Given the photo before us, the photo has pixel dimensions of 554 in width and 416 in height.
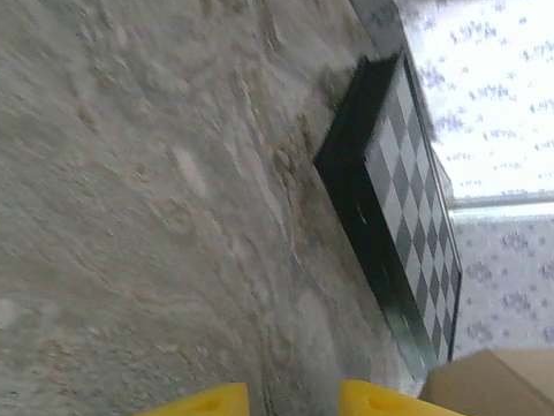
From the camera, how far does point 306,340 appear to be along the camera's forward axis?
33.2 cm

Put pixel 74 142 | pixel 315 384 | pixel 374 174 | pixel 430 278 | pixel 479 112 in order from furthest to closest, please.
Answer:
pixel 479 112 > pixel 430 278 > pixel 374 174 > pixel 315 384 > pixel 74 142

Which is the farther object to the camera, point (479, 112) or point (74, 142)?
point (479, 112)

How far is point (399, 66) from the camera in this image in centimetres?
43.6

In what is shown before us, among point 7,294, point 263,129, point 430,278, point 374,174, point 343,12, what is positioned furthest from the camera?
point 430,278

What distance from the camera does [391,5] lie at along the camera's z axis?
1.496 feet

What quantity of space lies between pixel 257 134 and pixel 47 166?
148mm

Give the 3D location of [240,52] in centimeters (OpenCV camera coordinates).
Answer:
(-2.3, -9.6, 28.7)

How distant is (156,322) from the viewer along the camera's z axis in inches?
8.30

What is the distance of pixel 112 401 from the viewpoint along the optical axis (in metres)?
0.187

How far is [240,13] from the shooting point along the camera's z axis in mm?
290

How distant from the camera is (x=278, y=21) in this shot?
0.329m

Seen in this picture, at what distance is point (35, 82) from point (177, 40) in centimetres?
8.7

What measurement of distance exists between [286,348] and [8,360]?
188mm

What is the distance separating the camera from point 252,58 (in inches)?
11.73

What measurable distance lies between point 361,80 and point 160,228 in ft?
0.957

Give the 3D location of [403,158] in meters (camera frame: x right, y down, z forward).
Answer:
(0.121, -0.047, 0.433)

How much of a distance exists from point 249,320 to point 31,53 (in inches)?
7.04

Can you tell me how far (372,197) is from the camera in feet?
1.191

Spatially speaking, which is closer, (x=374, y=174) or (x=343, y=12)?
(x=374, y=174)

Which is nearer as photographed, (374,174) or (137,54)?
(137,54)

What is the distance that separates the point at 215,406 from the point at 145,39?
0.191 meters

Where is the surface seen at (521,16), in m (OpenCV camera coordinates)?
(0.241, -0.188, 0.450)
